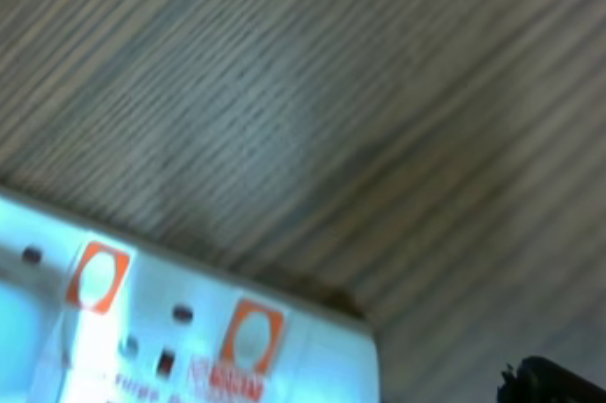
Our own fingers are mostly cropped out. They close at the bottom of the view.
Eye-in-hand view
(1) remaining end effector advance to the socket at (221, 374)?
Solution: 6.5 cm
(2) How far left or right should I steer the arm to line up with the socket at (221, 374)?
Solution: left 0.6 cm
